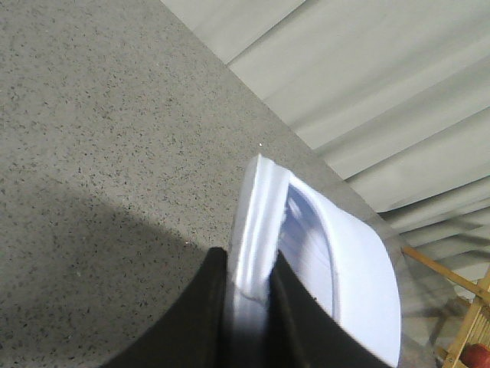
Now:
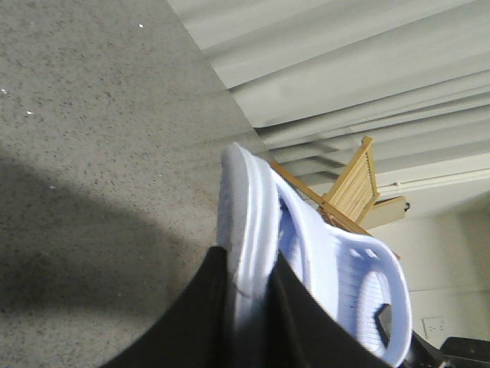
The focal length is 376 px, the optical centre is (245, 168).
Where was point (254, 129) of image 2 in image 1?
[379, 215]
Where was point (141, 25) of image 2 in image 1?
[260, 144]
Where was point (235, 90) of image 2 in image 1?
[352, 180]
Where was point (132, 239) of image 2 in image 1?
hidden
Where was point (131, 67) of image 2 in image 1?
hidden
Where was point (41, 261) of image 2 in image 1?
out of view
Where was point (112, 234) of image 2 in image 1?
hidden
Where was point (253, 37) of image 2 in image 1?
[363, 129]
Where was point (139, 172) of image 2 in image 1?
hidden
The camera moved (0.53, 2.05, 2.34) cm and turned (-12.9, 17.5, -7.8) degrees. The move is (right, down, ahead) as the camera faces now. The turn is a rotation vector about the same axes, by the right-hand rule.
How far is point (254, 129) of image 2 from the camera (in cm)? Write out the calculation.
Match in image 1: (379, 215)
Lens distortion: small
Without the rotation = (379, 215) rotated by (12.9, -17.5, 7.8) degrees = (257, 138)
Disparity in y = 138 - 129 = 9 px, too small to triangulate
Depth by eye: about 95.6 cm
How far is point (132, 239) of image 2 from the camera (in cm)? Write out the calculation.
Match in image 1: hidden, so can't triangulate
Depth by eye: about 39.5 cm
